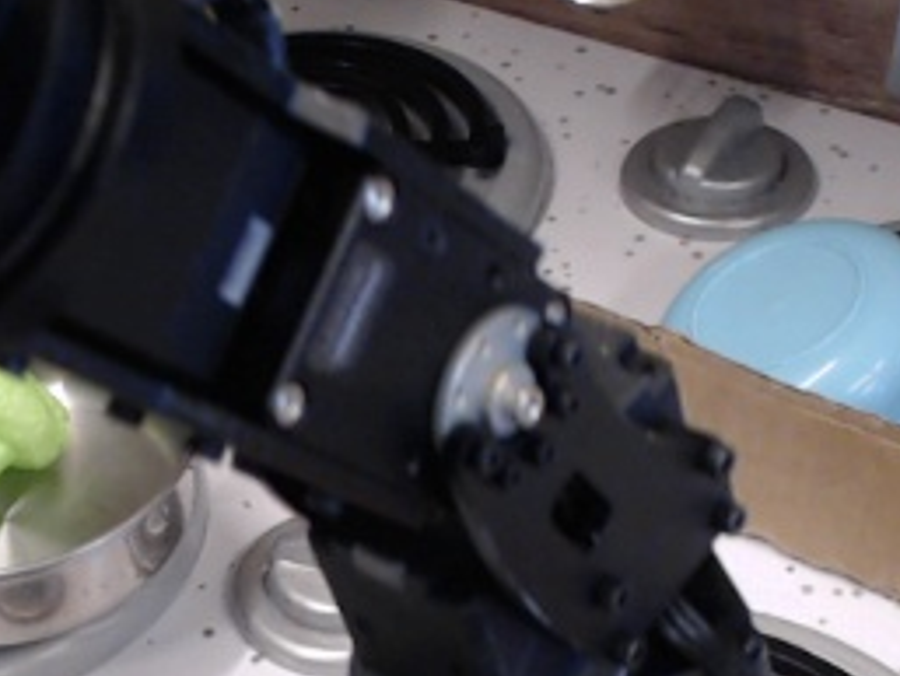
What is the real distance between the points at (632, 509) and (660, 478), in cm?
0.6
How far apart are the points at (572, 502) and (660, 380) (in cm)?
2.1
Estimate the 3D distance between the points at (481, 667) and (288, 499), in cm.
3.4
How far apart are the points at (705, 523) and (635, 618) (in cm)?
1.6
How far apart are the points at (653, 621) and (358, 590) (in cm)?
3.8
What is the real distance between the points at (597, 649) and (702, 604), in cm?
3.1
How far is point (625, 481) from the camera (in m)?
0.255
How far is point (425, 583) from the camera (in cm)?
25.9
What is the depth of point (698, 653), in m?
0.286
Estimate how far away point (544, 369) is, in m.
0.235
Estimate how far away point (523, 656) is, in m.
0.269
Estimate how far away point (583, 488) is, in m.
0.264
